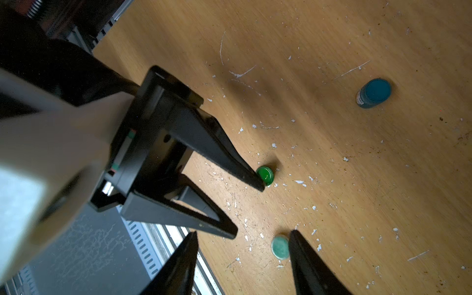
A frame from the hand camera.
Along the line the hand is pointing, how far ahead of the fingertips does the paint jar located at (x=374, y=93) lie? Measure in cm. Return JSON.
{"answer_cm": 17.8}
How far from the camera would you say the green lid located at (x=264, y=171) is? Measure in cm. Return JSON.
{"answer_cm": 27.8}
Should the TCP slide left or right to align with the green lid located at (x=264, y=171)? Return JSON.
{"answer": "right"}
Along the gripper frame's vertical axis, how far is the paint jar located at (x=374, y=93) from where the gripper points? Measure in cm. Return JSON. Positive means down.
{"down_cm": -4.6}
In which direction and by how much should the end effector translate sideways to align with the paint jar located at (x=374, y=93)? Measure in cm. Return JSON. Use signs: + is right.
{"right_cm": 18.9}
